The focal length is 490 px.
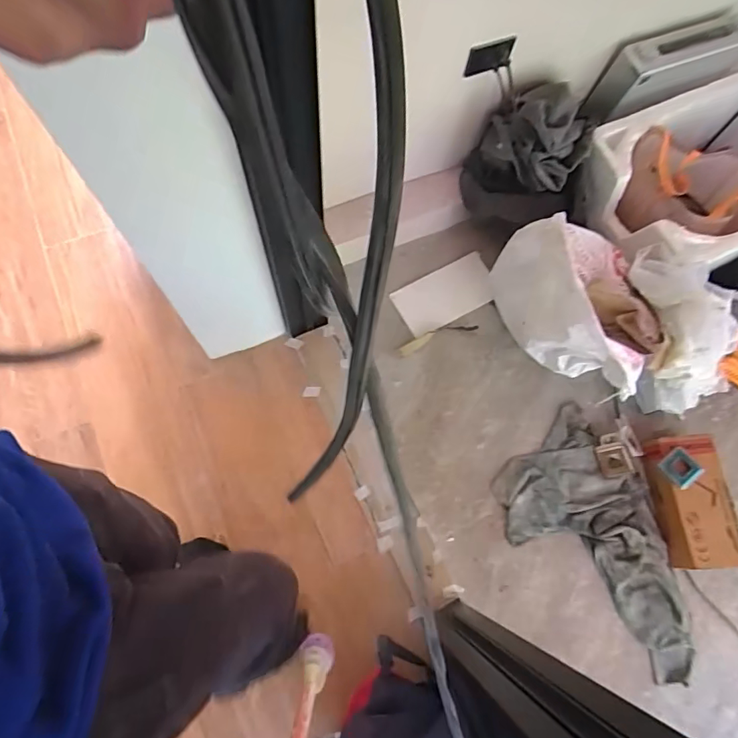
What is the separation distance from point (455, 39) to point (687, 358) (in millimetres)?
871

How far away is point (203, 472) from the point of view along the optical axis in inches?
46.86

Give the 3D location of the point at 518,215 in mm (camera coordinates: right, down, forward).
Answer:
(435, -447, 1429)

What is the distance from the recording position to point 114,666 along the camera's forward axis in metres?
0.385

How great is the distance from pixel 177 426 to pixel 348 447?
1.426 feet

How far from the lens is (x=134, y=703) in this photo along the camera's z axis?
1.226ft

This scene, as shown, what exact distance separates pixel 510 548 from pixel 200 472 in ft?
2.748

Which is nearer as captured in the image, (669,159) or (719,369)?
(719,369)

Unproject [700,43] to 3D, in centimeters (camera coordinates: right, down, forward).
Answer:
(87.5, -86.1, 129.3)

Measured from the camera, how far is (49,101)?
2.466ft

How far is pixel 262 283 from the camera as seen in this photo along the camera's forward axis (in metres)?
1.059

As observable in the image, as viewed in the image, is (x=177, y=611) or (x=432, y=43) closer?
(x=177, y=611)

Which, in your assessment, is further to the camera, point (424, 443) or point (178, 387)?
point (424, 443)

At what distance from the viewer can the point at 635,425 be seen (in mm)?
1452

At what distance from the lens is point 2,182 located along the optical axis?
1.434 meters

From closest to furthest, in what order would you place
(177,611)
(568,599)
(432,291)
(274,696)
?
(177,611) → (274,696) → (568,599) → (432,291)

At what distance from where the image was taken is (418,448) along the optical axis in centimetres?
140.4

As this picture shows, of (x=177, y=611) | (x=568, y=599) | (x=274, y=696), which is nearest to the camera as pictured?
(x=177, y=611)

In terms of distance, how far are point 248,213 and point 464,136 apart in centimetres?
85.2

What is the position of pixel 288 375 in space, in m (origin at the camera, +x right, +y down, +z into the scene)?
(-0.208, 0.017, 1.270)

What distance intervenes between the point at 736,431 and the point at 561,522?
0.624 metres

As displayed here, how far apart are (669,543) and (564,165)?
104.1cm

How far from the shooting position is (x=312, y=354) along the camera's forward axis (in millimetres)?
1287
